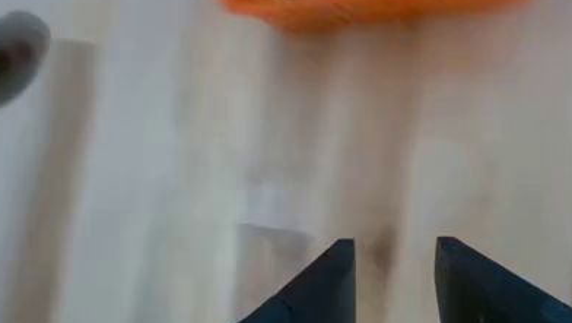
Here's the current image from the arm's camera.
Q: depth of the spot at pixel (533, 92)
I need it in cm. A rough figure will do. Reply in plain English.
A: The distance from the camera to the spot at pixel (533, 92) is 23 centimeters.
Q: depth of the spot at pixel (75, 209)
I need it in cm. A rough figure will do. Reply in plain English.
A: The distance from the camera to the spot at pixel (75, 209) is 27 centimeters.
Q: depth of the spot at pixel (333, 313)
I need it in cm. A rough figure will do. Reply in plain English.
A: The distance from the camera to the spot at pixel (333, 313) is 7 centimeters.
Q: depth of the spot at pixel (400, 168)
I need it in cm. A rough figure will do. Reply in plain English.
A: The distance from the camera to the spot at pixel (400, 168) is 24 centimeters.
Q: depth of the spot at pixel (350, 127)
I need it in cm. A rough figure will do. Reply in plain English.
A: The distance from the camera to the spot at pixel (350, 127) is 25 centimeters.
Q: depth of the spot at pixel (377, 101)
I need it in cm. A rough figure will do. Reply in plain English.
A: The distance from the camera to the spot at pixel (377, 101) is 24 centimeters.
